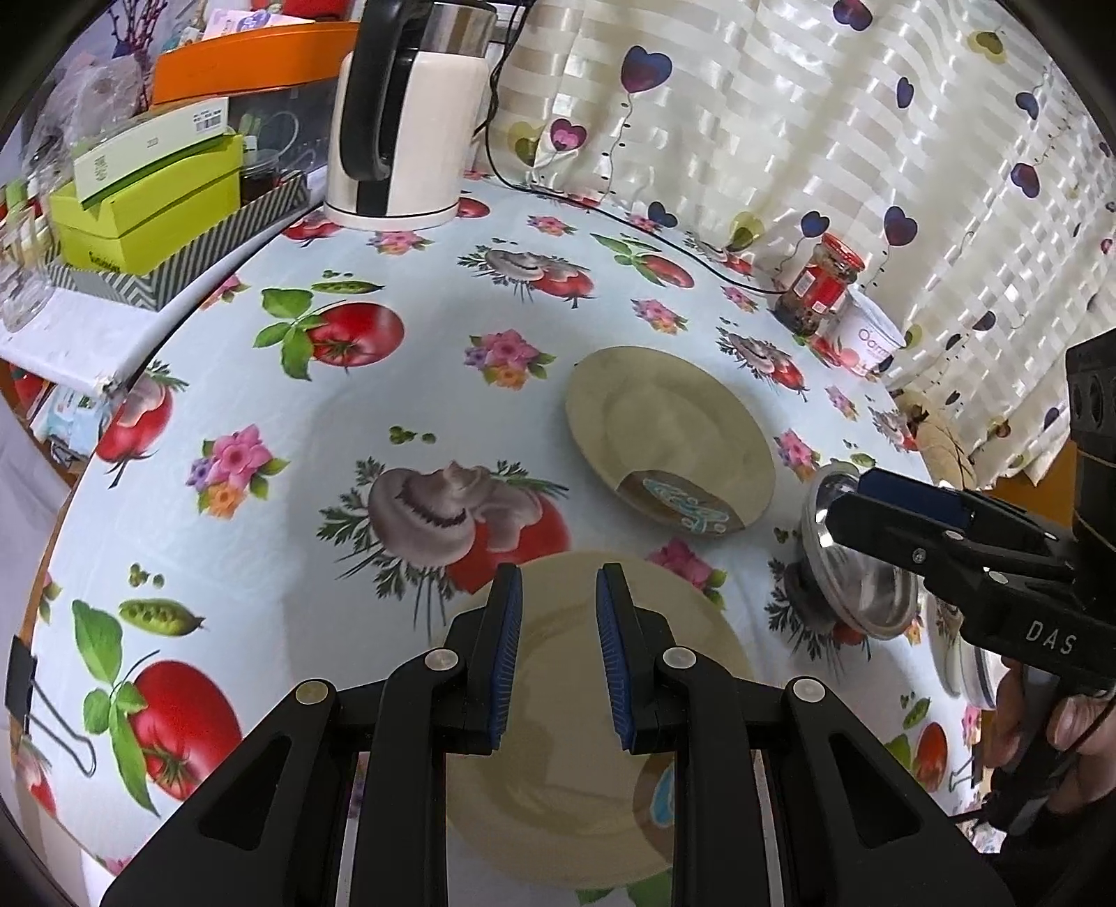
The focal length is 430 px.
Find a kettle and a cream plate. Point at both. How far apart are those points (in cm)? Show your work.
Kettle: at (401, 146), depth: about 26.9 cm
Cream plate: at (660, 430), depth: about 27.1 cm
Gap across the image: about 31.6 cm
Depth gap = 27.1 - 26.9 = 0.2 cm
Total distance = sqrt(gap across the image^2 + depth gap^2) = sqrt(31.6^2 + 0.2^2) = 31.6 cm
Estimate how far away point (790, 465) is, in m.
0.31
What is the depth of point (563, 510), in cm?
22.3
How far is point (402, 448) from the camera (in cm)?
21.5
